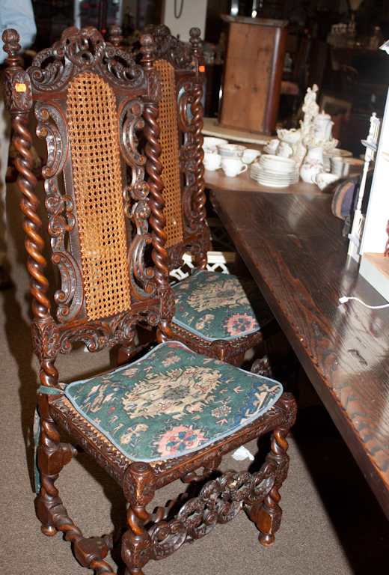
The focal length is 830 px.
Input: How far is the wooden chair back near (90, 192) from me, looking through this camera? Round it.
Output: About 81 in.
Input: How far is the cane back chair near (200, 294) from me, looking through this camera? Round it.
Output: About 100 in.
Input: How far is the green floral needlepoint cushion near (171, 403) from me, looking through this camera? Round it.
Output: About 78 in.
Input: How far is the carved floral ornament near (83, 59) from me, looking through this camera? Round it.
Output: About 81 in.
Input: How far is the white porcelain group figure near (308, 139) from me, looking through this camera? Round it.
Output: About 120 in.
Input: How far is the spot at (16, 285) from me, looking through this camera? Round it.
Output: About 146 in.
